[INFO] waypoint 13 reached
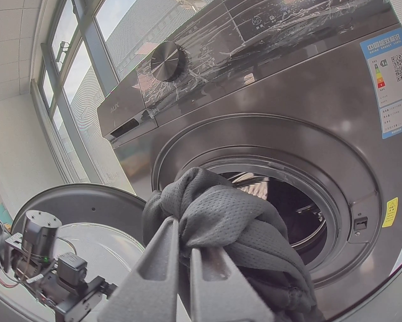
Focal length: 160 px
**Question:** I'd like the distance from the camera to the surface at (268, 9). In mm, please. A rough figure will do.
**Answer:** It's roughly 123 mm from the lens.

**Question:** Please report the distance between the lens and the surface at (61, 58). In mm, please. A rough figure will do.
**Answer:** I'd estimate 1431 mm.

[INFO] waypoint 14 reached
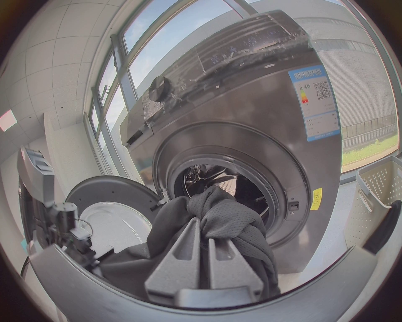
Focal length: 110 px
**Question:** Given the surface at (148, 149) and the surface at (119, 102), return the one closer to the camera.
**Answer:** Going with the surface at (148, 149).

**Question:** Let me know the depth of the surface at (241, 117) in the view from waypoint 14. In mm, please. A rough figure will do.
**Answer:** About 161 mm.

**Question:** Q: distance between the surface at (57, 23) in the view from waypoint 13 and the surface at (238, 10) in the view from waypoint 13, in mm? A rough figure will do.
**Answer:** approx 2846 mm

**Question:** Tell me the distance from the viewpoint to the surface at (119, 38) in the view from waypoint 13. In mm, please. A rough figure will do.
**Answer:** Close to 1011 mm.

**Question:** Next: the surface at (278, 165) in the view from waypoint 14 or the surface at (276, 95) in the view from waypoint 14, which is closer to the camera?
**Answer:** Should be the surface at (276, 95) in the view from waypoint 14.

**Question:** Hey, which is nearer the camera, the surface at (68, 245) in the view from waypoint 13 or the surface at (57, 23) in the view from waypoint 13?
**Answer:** The surface at (68, 245) in the view from waypoint 13, I think.

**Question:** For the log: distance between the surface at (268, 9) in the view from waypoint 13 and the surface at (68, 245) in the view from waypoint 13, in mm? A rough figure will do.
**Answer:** Best guess: 509 mm.

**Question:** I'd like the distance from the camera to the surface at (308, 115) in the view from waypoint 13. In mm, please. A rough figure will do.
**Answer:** Around 166 mm.

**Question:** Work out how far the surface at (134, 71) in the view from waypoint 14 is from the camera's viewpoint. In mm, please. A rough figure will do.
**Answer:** It's 1054 mm away.

